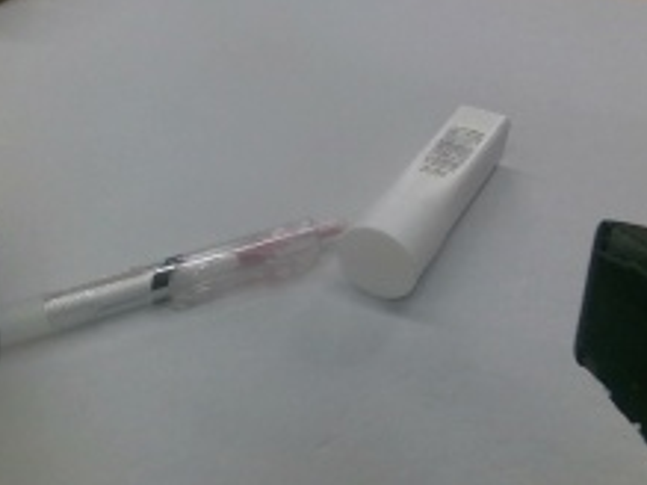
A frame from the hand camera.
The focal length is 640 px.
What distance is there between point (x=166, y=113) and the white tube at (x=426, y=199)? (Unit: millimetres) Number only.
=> 130
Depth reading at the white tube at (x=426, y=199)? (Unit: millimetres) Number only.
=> 200
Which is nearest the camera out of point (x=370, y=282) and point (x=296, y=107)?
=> point (x=370, y=282)
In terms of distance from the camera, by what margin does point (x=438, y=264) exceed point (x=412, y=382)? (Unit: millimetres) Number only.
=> 34
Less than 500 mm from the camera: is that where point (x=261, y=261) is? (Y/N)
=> Y
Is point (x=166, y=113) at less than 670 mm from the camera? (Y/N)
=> Y
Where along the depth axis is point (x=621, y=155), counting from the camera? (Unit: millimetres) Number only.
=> 261
